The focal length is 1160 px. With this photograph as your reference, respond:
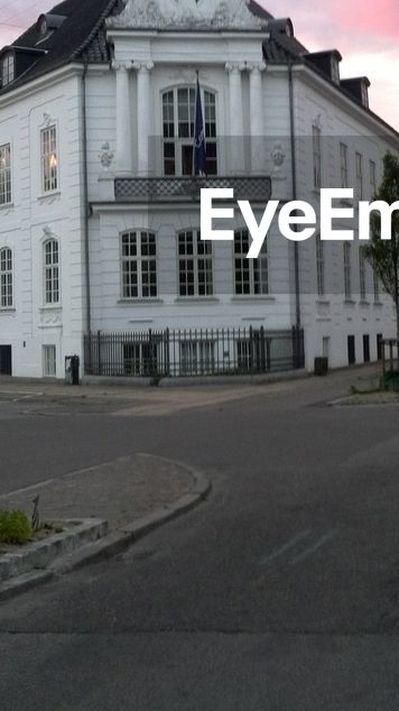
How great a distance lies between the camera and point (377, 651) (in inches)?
263

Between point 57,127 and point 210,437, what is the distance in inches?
884

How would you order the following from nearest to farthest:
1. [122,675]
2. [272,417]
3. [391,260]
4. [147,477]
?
[122,675] < [147,477] < [272,417] < [391,260]

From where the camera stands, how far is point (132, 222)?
37.8m

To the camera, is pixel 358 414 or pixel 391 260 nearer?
pixel 358 414

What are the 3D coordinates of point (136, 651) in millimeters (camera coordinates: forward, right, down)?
(6966, -356, 1678)

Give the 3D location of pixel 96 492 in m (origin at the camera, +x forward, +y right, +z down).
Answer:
(12.78, -1.09, 1.44)

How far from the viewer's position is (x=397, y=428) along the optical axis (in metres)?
19.9

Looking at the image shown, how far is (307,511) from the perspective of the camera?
37.6ft

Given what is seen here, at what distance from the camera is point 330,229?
4381 cm

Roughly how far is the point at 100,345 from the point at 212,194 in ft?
19.9

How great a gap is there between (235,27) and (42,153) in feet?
27.1

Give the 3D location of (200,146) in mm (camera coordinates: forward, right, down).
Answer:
(37057, -1, -6709)

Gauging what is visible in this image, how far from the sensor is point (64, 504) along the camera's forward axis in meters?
12.1

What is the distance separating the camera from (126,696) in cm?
612

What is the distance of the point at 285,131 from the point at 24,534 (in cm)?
3125

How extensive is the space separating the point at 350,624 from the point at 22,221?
3630 centimetres

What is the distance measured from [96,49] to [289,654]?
33720mm

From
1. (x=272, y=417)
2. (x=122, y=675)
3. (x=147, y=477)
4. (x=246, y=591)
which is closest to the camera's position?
(x=122, y=675)

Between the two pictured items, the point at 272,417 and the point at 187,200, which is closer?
the point at 272,417

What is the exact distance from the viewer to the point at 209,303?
38.0 meters

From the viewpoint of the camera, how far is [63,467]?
15758 millimetres

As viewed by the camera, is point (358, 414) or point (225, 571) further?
point (358, 414)
